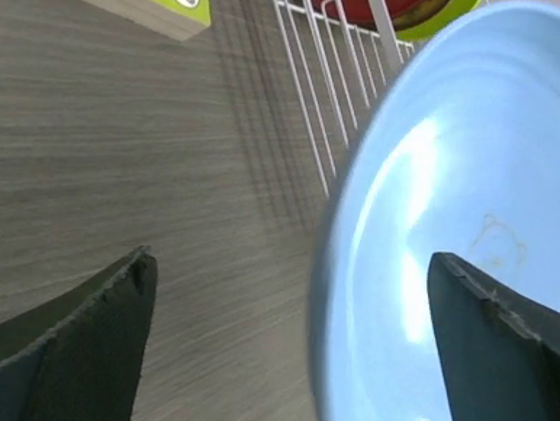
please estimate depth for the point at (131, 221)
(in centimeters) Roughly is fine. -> Around 31 centimeters.
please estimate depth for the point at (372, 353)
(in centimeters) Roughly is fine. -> Around 18 centimeters.
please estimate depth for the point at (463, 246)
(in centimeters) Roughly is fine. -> Around 21 centimeters.
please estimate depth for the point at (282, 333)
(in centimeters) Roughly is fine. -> Around 39 centimeters.
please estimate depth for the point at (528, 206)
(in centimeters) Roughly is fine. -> Around 23 centimeters.
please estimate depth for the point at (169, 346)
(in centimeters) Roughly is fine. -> Around 31 centimeters.
